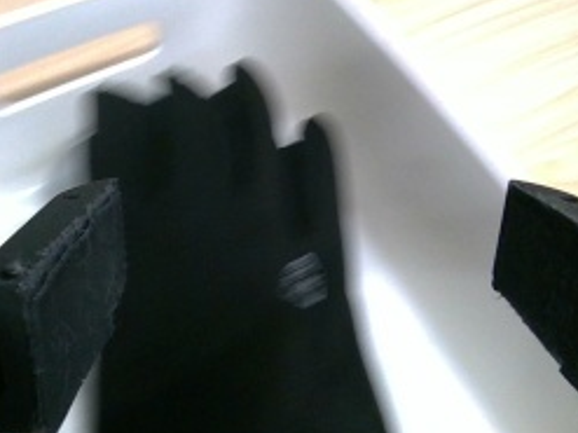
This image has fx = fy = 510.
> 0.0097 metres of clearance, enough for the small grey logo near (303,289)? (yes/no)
no
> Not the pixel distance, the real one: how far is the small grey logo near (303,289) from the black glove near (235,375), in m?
0.04
